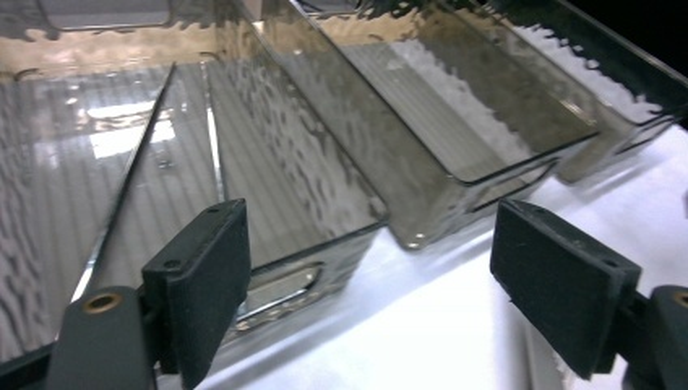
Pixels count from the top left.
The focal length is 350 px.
pixel (555, 195) depth (from camera): 0.317 meters.
pixel (117, 147) camera range: 0.239 meters.
true distance pixel (85, 203) to pixel (159, 314): 0.189 meters.
distance from camera to pixel (364, 242): 0.163 meters.
depth to pixel (85, 203): 0.209 meters.
